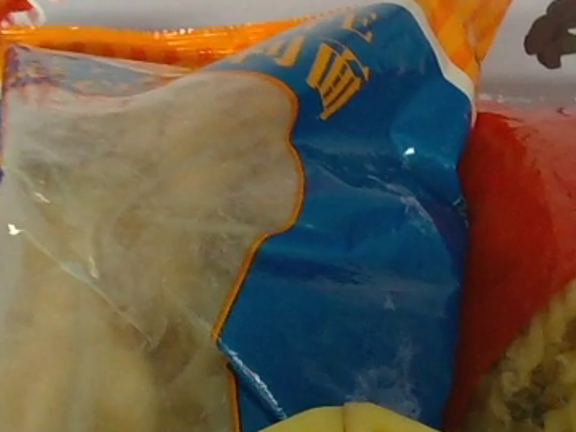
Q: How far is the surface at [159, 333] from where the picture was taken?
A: 4.5in
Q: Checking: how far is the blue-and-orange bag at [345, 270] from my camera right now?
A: 4.9in
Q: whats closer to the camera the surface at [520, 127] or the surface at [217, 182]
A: the surface at [217, 182]
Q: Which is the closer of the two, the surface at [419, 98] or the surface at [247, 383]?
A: the surface at [247, 383]
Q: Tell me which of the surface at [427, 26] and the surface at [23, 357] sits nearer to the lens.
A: the surface at [23, 357]
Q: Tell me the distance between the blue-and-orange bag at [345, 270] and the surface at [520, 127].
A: 2.6in
